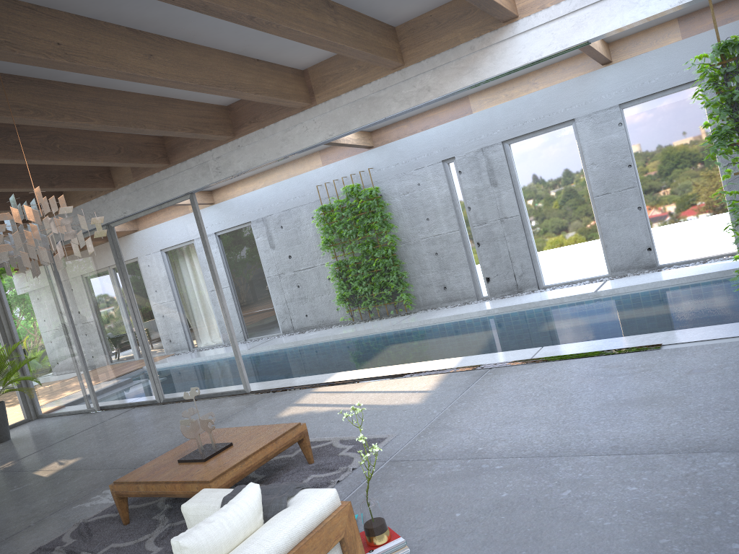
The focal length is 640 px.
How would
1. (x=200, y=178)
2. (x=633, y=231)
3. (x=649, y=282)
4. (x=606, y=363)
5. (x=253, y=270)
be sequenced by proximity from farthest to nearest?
(x=253, y=270), (x=633, y=231), (x=649, y=282), (x=200, y=178), (x=606, y=363)

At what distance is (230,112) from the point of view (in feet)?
24.6

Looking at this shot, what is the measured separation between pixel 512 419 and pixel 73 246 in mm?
3331

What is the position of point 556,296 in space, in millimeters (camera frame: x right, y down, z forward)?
(2749, 292, 9431)

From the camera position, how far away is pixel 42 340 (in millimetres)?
10656

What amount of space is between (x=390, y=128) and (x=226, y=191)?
13.7 ft

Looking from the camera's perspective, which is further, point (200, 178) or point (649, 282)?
point (649, 282)

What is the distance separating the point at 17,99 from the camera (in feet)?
17.7

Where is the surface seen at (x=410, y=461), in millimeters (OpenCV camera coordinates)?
(297, 1318, 4575)

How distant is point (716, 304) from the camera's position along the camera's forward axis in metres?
6.88

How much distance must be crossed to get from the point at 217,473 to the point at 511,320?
5.58 m

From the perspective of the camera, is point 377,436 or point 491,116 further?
point 491,116

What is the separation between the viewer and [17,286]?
10714 millimetres

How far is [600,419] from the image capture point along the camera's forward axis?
4.41 meters

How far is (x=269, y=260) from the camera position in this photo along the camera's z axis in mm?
13295

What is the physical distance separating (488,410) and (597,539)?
2257 millimetres

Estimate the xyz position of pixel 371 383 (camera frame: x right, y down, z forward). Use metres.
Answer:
(0.02, 1.20, 7.22)

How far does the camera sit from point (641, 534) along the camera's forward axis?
2929 mm

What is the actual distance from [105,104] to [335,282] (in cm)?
676

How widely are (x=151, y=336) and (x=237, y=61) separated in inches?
189

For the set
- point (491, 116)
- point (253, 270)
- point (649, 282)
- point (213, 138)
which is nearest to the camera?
point (213, 138)

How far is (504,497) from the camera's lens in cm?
365

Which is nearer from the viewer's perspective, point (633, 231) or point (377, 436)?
point (377, 436)
